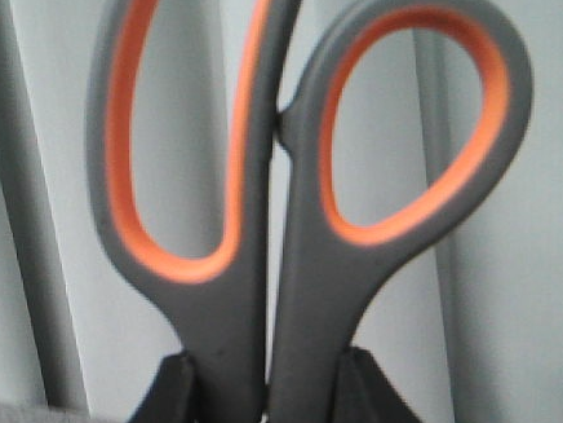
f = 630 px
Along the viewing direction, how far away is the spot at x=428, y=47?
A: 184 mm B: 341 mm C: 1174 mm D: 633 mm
B
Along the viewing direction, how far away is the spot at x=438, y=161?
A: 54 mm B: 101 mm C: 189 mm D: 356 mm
D
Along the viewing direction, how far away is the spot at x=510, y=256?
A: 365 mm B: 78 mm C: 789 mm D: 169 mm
A
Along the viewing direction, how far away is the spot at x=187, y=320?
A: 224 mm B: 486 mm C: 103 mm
C
